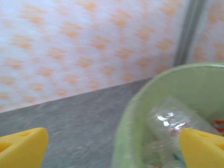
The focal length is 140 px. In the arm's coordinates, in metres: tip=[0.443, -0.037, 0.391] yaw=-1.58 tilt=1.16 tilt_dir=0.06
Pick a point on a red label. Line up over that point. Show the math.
Red label: at (218, 124)
Going straight down, the gripper lands at: (126, 161)
Offset right in the picture ≈ 0.199 m
Offset up in the picture ≈ 0.091 m
Picture right, in the arm's axes = (cos(yaw), sin(yaw)) = (cos(-1.58), sin(-1.58)) = (-0.009, -1.000)
Picture up, in the arm's axes = (-sin(yaw), cos(yaw)) = (1.000, -0.009)
Move = offset right · picture right + offset up · picture up = 0.199 · (-0.009, -1.000) + 0.091 · (1.000, -0.009) = (0.089, -0.200) m
New position = tip + move = (0.443, -0.037) + (0.089, -0.200) = (0.532, -0.237) m
Distance to move = √(0.089² + (-0.200)²) = 0.219 m
Lined up already (within 0.02 m)? 0.219 ≥ 0.02, so no
